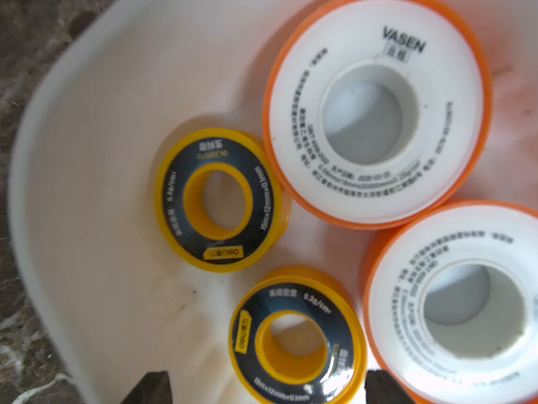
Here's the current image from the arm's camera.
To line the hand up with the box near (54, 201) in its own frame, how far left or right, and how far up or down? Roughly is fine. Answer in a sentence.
Move 6cm to the left and 5cm up.
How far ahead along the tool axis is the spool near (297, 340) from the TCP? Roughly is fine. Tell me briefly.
Looks like 4cm.
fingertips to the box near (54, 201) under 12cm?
Yep.
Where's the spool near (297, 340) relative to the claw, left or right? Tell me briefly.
My answer: right.
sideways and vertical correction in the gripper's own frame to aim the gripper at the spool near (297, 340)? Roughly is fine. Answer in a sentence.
It's 1cm to the right and 3cm down.
